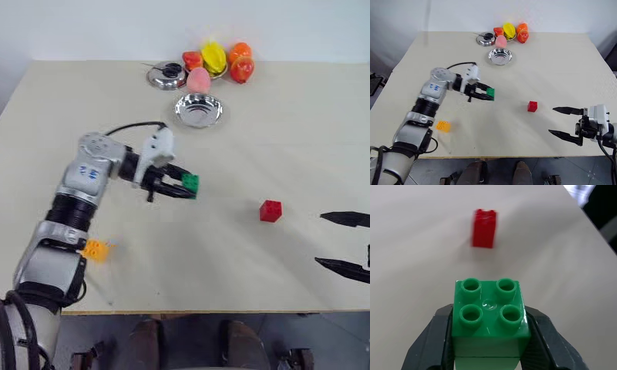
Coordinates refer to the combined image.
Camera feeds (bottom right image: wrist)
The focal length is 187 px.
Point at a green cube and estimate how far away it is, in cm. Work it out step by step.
Pixel: (485, 319)
Endpoints: (451, 324), (527, 324)
Span in pixels = 527 - 451 = 76 px
True span ≈ 3.1 cm
Depth = focal length · true span / span in pixels = 187 · 3.1 / 76 = 7.6 cm
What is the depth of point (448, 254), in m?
0.25
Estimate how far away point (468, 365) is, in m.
0.09
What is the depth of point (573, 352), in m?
0.06
